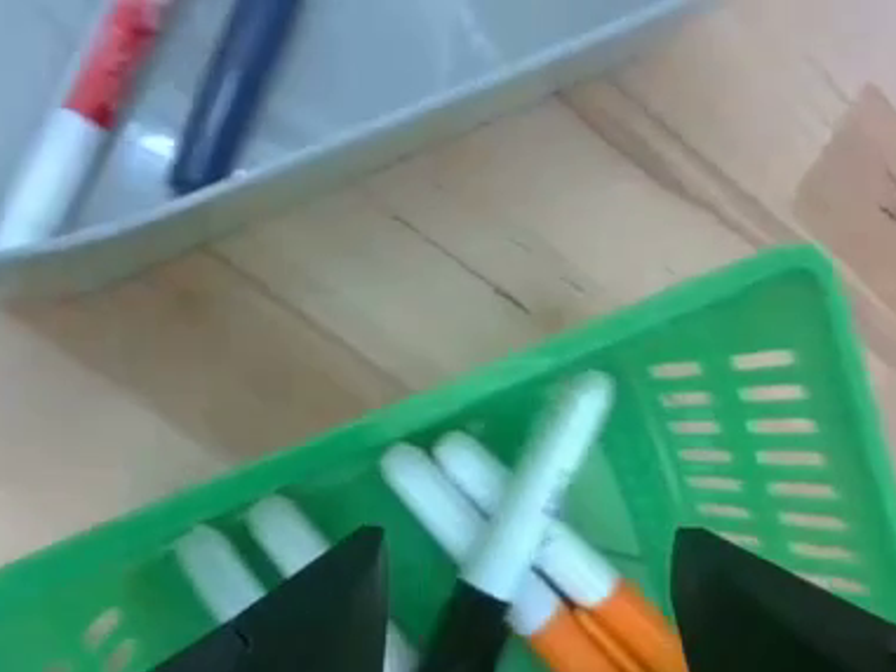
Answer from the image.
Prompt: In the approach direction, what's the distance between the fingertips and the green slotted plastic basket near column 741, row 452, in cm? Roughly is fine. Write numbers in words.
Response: Six centimetres.

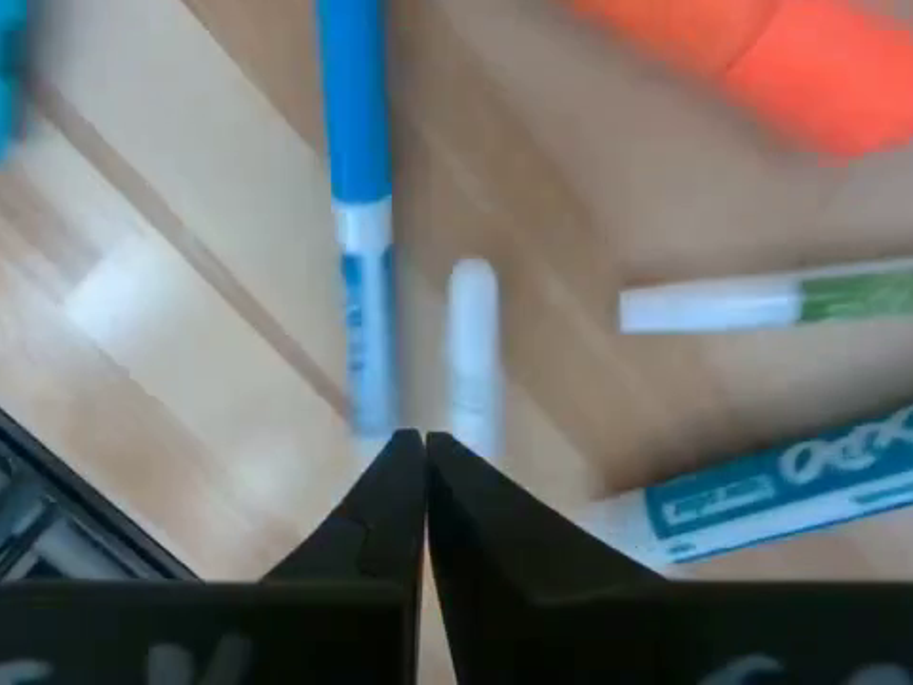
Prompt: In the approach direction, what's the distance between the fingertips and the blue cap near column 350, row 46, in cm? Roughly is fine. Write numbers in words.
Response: Two centimetres.

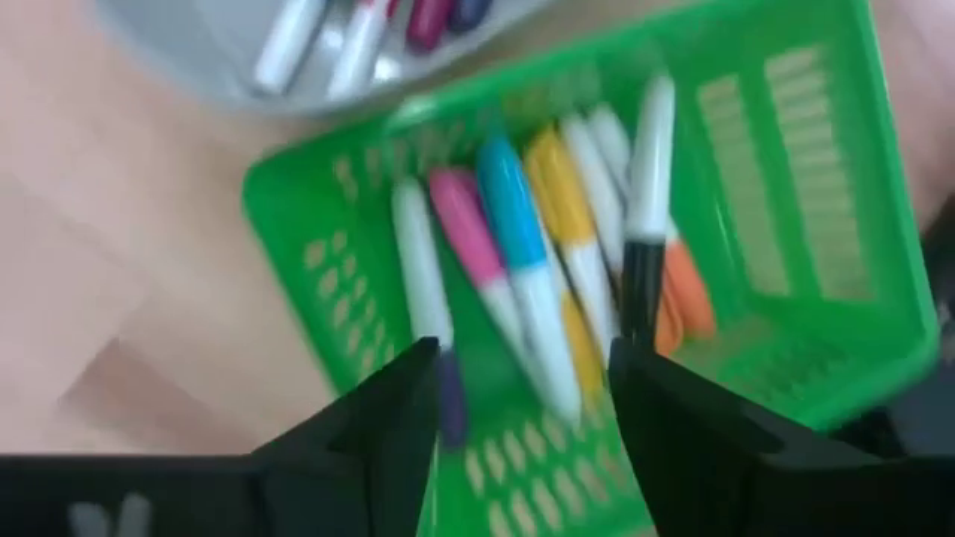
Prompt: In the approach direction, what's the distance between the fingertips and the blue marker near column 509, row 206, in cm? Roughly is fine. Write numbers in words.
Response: Five centimetres.

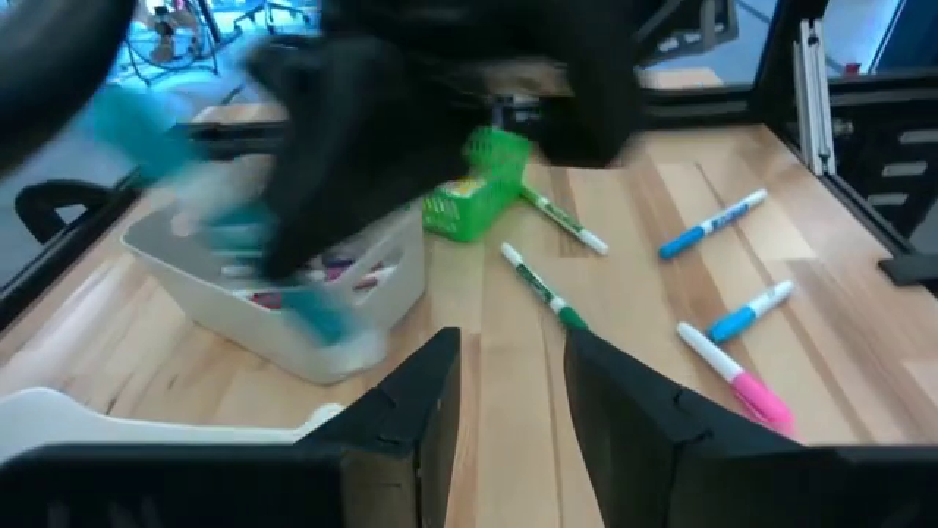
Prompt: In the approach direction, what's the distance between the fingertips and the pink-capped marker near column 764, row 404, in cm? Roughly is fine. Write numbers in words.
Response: Thirteen centimetres.

